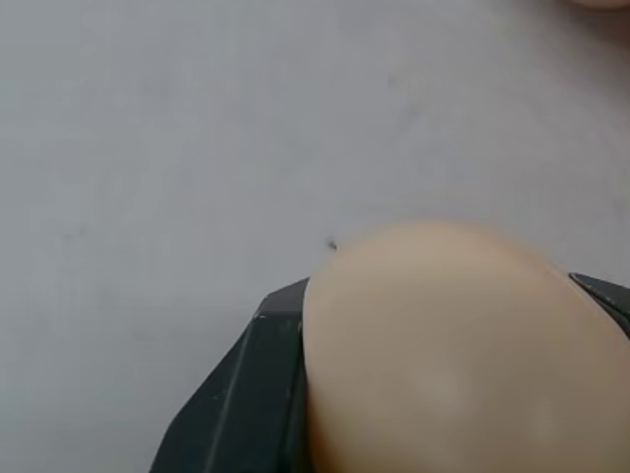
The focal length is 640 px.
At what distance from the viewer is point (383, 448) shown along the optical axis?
63 millimetres

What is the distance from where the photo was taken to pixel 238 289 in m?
0.099

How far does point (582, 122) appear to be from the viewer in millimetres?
118

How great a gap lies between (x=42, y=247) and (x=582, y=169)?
95 millimetres

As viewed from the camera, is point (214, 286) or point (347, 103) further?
point (347, 103)

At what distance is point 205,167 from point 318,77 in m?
0.030

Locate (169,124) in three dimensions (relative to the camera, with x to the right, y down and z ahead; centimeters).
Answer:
(-2.7, -2.1, 12.2)

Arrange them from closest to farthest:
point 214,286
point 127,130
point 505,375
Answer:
1. point 505,375
2. point 214,286
3. point 127,130

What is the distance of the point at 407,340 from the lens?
6.5cm

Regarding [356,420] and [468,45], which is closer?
[356,420]

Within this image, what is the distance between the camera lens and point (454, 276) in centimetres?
6.7

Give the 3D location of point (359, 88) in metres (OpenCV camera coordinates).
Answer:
(0.009, -0.029, 0.125)

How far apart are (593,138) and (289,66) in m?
0.061

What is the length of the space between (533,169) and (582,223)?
0.014 metres

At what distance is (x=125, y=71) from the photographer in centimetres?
12.9

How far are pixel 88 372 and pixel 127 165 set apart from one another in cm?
3.9

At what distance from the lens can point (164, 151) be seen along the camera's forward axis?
0.119 m

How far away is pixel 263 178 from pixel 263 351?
0.046m

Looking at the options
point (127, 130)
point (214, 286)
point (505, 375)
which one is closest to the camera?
point (505, 375)

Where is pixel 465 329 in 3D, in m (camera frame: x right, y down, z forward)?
(0.016, 0.010, 0.063)

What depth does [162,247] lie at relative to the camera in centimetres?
10.7

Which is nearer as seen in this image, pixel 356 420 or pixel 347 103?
pixel 356 420

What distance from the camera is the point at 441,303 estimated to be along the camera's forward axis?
66mm
